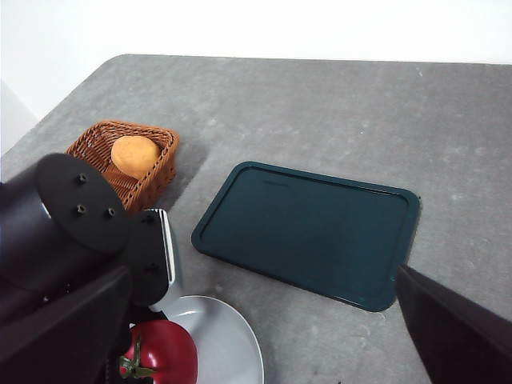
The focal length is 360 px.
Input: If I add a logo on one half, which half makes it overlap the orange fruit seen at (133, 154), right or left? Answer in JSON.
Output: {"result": "left"}
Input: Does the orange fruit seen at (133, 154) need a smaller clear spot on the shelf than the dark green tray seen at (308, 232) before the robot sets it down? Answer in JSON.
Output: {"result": "yes"}
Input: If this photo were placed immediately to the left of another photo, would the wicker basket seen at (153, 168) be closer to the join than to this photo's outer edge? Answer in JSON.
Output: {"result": "no"}
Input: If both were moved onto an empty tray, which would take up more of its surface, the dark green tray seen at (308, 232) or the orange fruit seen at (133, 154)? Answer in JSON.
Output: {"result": "the dark green tray"}
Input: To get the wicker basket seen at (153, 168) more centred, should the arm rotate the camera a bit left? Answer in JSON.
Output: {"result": "yes"}
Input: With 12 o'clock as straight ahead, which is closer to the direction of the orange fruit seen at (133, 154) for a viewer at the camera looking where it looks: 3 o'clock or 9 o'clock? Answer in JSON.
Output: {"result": "9 o'clock"}
